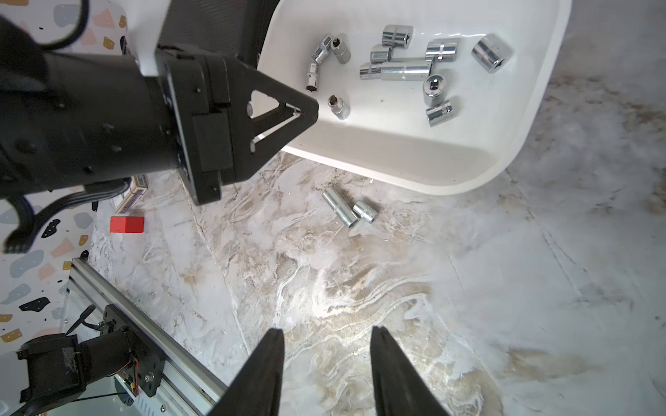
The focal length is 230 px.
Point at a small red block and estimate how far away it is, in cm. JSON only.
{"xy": [123, 224], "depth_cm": 42.7}
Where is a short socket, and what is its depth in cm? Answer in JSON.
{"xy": [435, 83], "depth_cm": 21.5}
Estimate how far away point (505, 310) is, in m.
0.197
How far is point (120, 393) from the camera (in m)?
0.439
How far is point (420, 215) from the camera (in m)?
0.231
